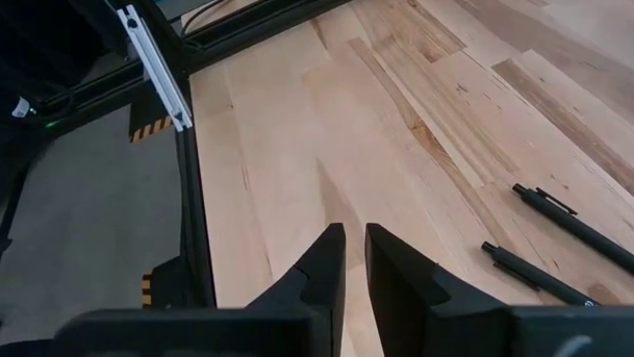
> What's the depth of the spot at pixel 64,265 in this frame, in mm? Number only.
1488
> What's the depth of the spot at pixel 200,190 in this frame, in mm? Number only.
348
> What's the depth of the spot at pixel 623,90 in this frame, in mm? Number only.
269
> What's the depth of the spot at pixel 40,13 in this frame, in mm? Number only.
2065
